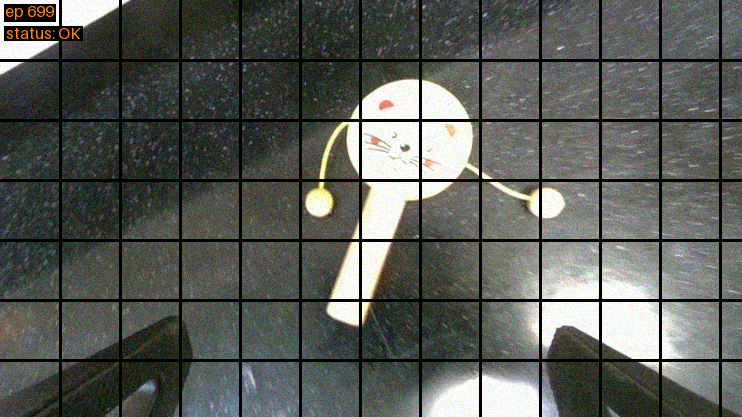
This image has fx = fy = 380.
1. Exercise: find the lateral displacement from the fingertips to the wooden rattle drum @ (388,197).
About 0.006 m right, I think.
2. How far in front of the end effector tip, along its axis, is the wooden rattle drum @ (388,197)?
Estimated 0.060 m.
